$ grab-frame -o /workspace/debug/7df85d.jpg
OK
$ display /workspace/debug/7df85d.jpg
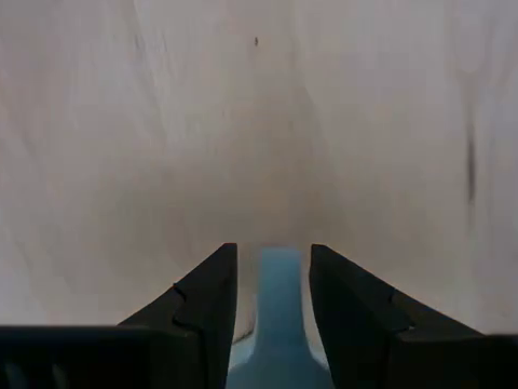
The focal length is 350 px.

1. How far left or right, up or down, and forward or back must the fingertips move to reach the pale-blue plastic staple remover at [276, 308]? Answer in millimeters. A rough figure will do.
3 millimeters right, 24 millimeters down, 6 millimeters forward
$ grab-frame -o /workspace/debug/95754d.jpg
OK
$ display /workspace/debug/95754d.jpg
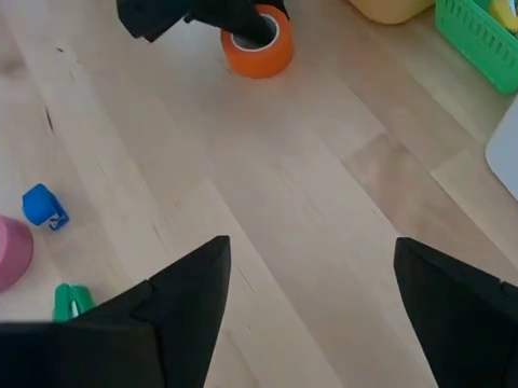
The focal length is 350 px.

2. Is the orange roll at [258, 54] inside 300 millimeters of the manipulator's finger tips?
yes
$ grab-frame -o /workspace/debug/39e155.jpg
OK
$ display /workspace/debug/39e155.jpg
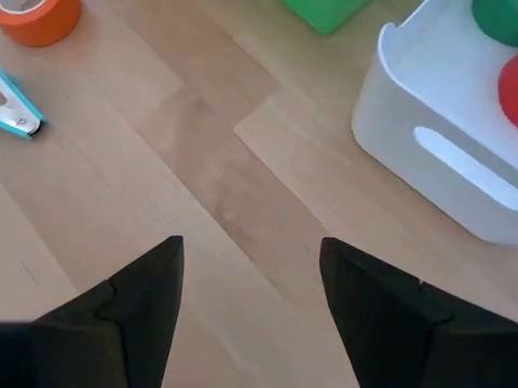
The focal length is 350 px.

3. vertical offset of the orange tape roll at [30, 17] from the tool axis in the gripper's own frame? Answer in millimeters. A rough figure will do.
86 millimeters up
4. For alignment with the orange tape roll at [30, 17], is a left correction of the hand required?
yes
